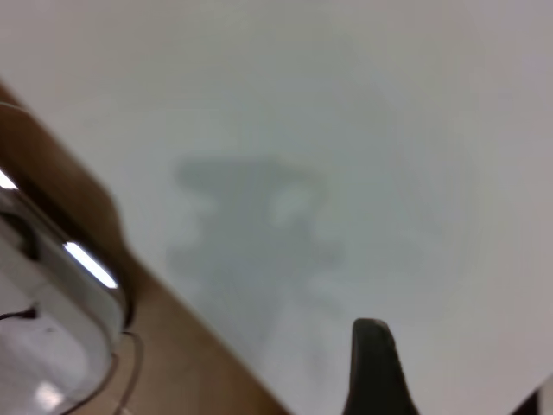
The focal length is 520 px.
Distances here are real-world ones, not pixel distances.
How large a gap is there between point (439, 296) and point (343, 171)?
16.6cm

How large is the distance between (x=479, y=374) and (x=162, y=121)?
1.375ft

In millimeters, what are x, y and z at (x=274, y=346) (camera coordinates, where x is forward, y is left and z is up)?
(526, -3, -134)

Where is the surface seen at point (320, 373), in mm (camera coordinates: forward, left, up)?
(536, -49, -164)

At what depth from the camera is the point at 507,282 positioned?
21.92 inches

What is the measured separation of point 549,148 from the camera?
1.791ft

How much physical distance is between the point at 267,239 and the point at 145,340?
0.497 feet

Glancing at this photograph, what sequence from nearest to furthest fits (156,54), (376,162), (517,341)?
(156,54) < (376,162) < (517,341)

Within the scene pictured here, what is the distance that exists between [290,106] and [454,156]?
174 mm

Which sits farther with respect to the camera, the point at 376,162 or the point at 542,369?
the point at 542,369

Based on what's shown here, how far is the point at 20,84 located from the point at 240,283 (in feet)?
0.872

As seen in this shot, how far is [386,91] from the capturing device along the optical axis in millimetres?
512

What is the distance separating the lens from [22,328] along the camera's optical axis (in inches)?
18.98

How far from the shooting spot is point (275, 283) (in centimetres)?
51.8

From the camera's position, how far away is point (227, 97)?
1.604ft

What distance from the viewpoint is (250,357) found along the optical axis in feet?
1.717

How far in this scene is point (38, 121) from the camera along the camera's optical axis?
469mm

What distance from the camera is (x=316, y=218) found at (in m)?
0.517

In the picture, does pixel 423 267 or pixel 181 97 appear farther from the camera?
pixel 423 267

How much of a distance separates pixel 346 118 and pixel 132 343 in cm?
29.8

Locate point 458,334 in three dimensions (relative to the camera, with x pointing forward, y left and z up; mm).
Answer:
(555, -195, -128)

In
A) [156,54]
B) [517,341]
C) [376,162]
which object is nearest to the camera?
[156,54]
